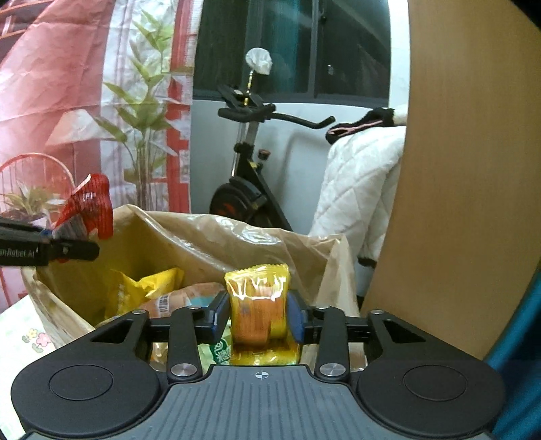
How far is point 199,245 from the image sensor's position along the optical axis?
1.034ft

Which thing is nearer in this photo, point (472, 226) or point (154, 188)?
point (472, 226)

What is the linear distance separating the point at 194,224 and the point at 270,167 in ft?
4.081

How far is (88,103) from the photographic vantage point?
0.673m

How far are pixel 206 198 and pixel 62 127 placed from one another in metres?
1.029

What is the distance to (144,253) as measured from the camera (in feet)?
1.147

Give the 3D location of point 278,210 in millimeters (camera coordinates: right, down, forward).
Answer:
(77, -113, 1133)

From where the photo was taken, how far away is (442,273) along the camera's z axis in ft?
1.219

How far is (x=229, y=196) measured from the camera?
4.307 feet

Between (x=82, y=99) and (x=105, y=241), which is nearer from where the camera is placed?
(x=105, y=241)

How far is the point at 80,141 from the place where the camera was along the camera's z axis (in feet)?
2.343

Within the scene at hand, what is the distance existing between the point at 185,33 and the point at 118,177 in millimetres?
683

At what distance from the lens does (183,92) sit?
913 mm

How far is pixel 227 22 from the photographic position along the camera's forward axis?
1276 mm

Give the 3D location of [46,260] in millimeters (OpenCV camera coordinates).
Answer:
(-232, 27, 199)

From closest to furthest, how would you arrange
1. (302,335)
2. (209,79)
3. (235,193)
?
(302,335), (235,193), (209,79)

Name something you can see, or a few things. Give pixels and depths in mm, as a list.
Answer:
- yellow packet [145,287]: 301 mm
- yellow-orange wrapped snack [258,298]: 131 mm
- bread-like pack [190,293]: 249 mm

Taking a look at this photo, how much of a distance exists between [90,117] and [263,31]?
1.417 metres
